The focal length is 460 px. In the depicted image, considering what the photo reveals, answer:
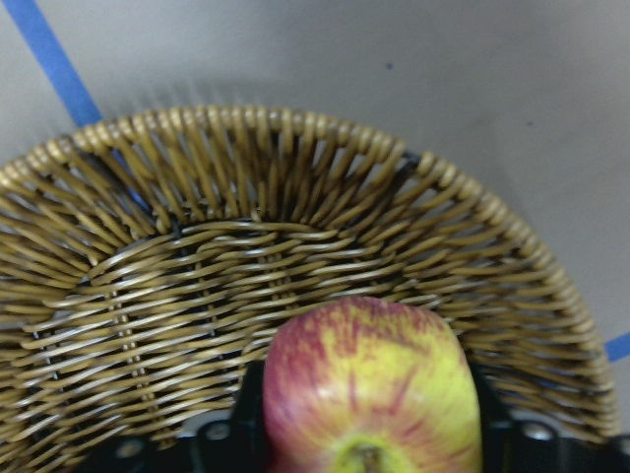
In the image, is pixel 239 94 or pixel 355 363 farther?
pixel 239 94

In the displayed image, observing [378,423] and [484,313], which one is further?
[484,313]

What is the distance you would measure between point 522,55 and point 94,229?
0.541 feet

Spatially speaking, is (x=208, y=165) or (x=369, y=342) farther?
(x=208, y=165)

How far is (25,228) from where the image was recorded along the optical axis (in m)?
0.152

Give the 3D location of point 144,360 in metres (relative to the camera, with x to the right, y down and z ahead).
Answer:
(-0.067, 0.048, 0.175)

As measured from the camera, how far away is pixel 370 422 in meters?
0.113

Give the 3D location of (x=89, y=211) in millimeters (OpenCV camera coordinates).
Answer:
(-80, -8, 157)

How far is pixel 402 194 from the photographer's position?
15.4 cm

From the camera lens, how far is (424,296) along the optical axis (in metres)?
0.173

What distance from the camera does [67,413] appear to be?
17.5 centimetres

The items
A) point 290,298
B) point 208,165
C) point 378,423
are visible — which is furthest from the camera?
point 290,298

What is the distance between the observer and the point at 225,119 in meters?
0.137

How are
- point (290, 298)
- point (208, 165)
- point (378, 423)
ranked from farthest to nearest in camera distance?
1. point (290, 298)
2. point (208, 165)
3. point (378, 423)

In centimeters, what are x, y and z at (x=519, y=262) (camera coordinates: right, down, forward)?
(6.7, 0.9, 15.2)

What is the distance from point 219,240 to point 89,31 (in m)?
0.088

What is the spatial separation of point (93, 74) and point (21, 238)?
6.3 cm

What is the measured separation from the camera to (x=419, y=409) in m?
0.113

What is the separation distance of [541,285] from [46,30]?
0.194m

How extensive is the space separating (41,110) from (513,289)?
0.596 ft

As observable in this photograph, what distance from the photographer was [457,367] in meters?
0.122

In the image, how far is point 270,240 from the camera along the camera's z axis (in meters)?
0.167

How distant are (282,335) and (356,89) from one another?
0.293ft
